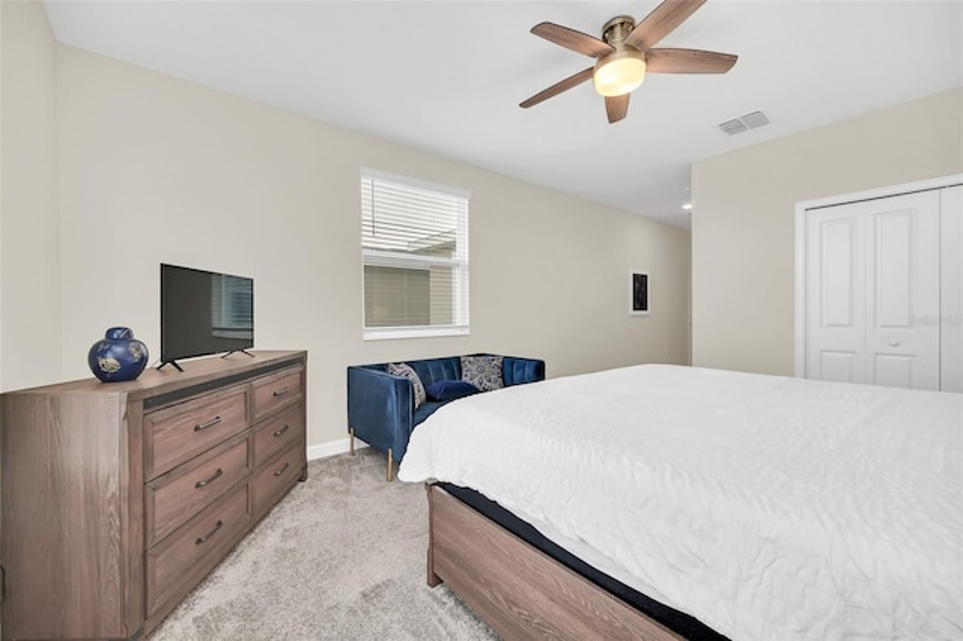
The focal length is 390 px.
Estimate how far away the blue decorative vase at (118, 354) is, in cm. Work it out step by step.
Edges: (87, 354), (148, 354)
Real size ≈ 23.3 cm
Size in pixels = 148 − 87 = 61 px
Distance from the camera = focal length × real size ÷ size in pixels = 390 × 23.3 ÷ 61 = 149.0 cm
